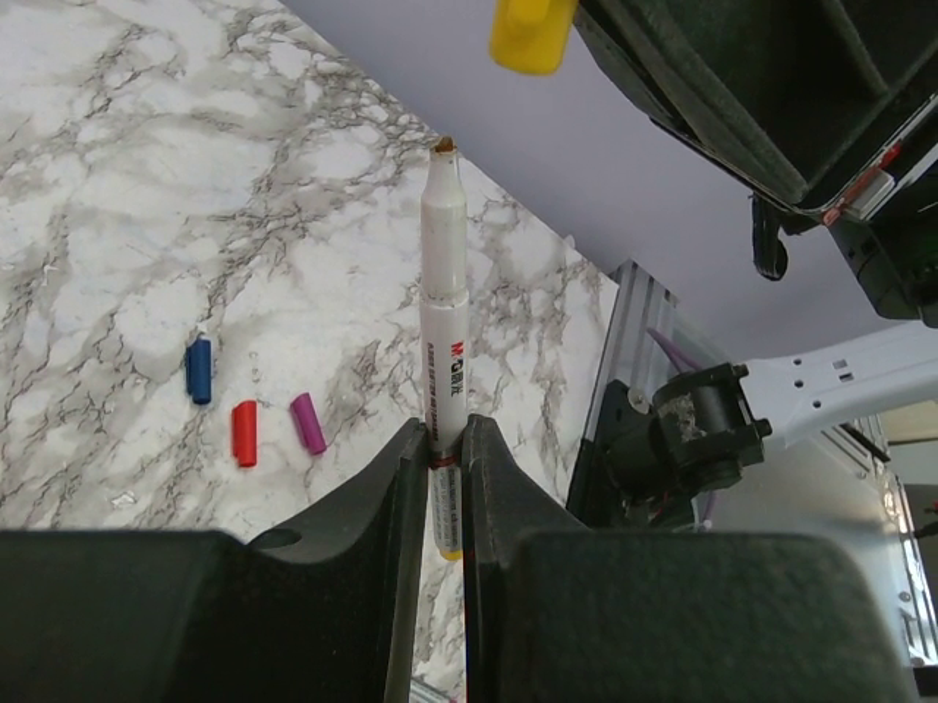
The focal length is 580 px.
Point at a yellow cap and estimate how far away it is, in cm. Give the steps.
Pixel: (529, 28)
Endpoints: (491, 37), (567, 37)
Apparent size = 567 - 491 = 76 px
Actual size ≈ 1.0 cm
Depth = focal length · actual size / apparent size = 580 · 1.0 / 76 = 7.6 cm
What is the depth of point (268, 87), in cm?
52.7
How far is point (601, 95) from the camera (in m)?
0.604
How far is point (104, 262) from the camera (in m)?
0.363
